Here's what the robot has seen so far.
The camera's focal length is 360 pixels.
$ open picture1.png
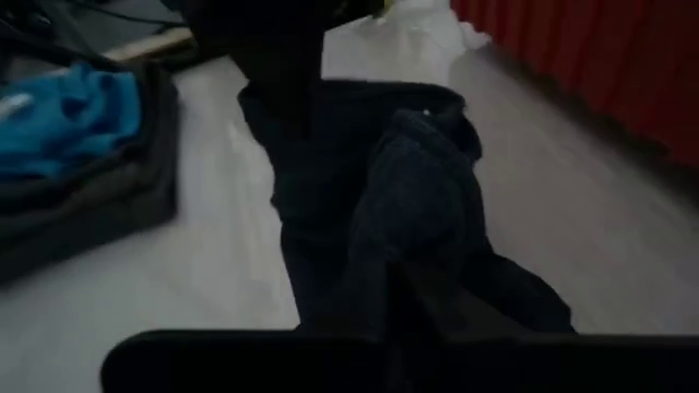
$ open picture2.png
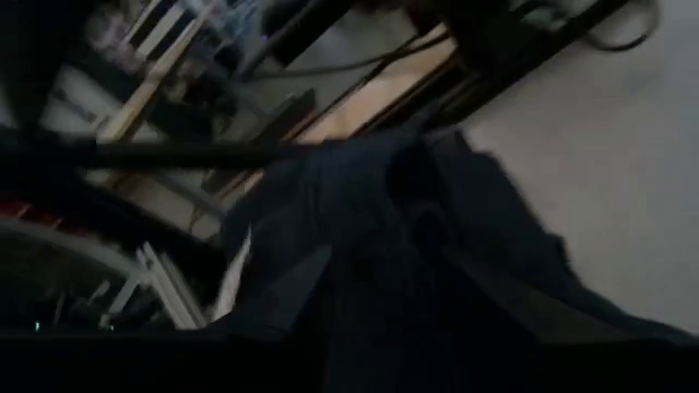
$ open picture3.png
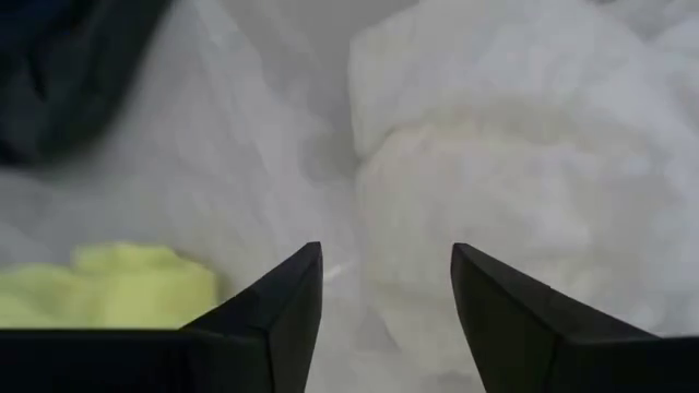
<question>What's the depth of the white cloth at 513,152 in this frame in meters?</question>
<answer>The depth is 0.150 m.</answer>
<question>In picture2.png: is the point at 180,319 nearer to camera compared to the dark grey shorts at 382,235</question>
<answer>No.</answer>
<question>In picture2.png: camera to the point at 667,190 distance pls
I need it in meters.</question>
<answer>That's 0.184 m.</answer>
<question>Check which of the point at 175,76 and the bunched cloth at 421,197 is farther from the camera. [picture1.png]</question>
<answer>Farther: the point at 175,76</answer>
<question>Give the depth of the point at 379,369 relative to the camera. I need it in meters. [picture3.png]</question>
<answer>That's 0.232 m.</answer>
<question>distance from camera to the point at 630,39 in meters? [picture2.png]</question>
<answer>0.246 m from the camera.</answer>
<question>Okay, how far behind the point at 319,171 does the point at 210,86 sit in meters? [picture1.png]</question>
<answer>Something like 0.286 m.</answer>
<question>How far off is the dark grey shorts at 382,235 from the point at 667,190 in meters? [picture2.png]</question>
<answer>It comes to 0.171 m.</answer>
